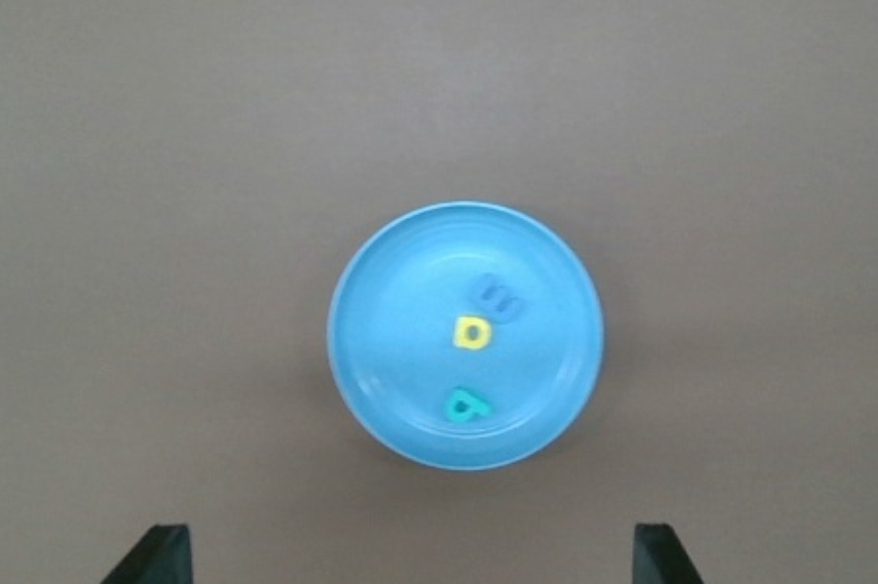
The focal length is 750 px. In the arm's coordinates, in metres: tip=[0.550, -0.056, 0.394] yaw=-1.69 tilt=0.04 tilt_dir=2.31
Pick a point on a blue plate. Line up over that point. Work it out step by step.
Blue plate: at (467, 316)
Where the gripper would land: (463, 278)
Offset right in the image ~ 0.002 m
Offset up in the image ~ -0.028 m
Image right, in the arm's axes = (cos(yaw), sin(yaw)) = (cos(-1.69), sin(-1.69)) = (-0.119, -0.993)
Image up, in the arm's axes = (-sin(yaw), cos(yaw)) = (0.993, -0.119)
Move = offset right * image right + offset up * image up = 0.002 * (-0.119, -0.993) + (-0.028) * (0.993, -0.119) = (-0.028, 0.001) m
Target = tip + move = (0.550, -0.056) + (-0.028, 0.001) = (0.522, -0.055) m
Distance to move = sqrt((-0.028)**2 + 0.001**2) = 0.028 m
Lined up already (within 0.02 m)? 0.028 >= 0.02, so no
